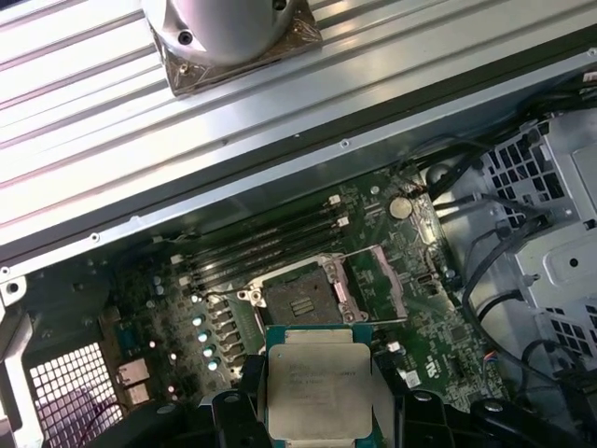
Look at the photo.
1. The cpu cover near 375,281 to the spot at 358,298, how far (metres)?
Somewhere around 0.021 metres.
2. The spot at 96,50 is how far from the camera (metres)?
Roughly 0.379 metres.
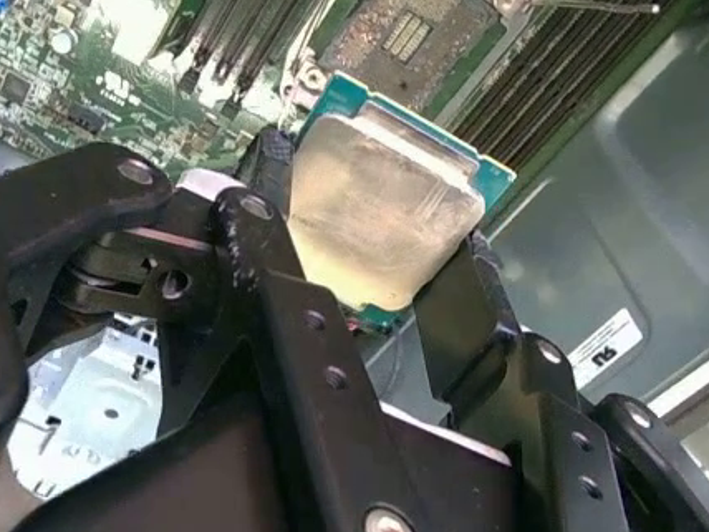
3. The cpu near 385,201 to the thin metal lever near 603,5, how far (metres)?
Somewhere around 0.182 metres.
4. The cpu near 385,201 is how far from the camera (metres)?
Roughly 0.141 metres.
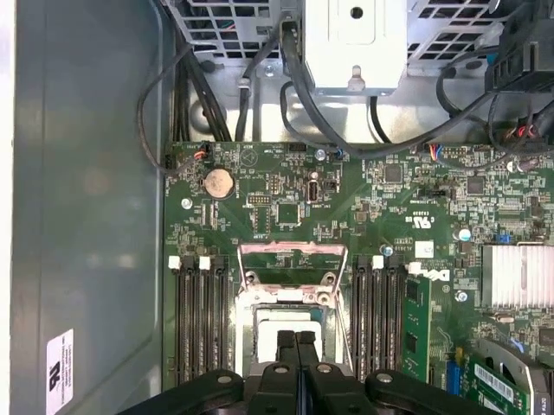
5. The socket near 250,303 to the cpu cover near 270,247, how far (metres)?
Somewhere around 0.042 metres.
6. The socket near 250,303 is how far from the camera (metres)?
Roughly 0.239 metres.
